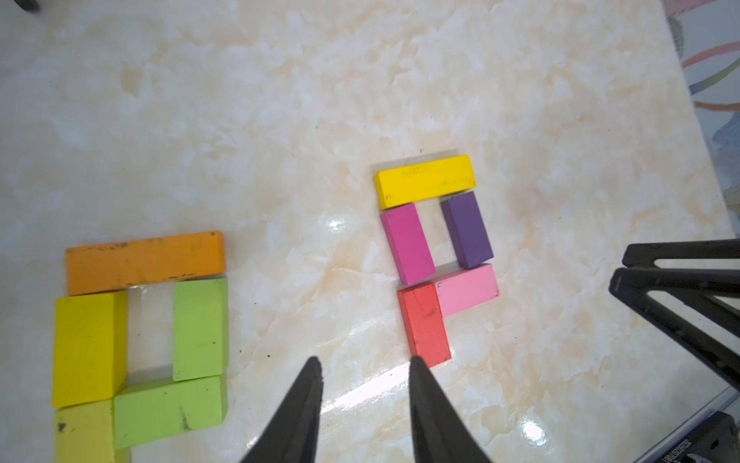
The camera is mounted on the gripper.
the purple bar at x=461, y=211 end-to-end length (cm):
6.1
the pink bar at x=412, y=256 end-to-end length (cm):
6.1
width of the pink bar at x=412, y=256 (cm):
3.1
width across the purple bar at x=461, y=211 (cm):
3.2
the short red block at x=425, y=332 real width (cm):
3.2
